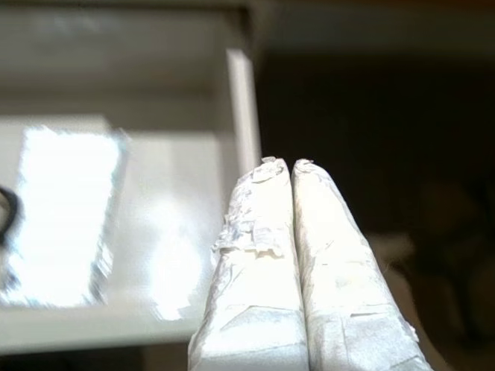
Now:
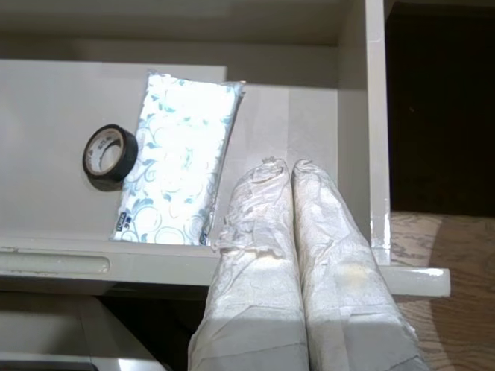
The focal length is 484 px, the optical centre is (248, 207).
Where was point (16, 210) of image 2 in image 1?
out of view
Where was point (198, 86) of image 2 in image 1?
[80, 136]
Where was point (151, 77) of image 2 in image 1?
[27, 130]
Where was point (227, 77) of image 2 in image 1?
[108, 128]
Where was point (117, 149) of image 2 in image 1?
out of view
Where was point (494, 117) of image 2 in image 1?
[364, 149]
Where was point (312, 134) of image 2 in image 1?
[197, 180]
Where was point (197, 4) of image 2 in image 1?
[74, 62]
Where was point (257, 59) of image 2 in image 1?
[138, 111]
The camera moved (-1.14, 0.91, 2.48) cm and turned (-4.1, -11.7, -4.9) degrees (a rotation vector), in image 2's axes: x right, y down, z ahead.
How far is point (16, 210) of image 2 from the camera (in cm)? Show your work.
Same point in image 1: out of view, so can't triangulate
Estimated depth: about 52.5 cm
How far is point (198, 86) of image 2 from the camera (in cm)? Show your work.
Same point in image 1: (80, 136)
Lens distortion: small
Corrected for the turn = (80, 136) rotated by (4.1, 11.7, 4.9) degrees = (191, 95)
Shift in y = 95 - 86 = 9 px, too small to triangulate
Estimated depth: about 52.6 cm
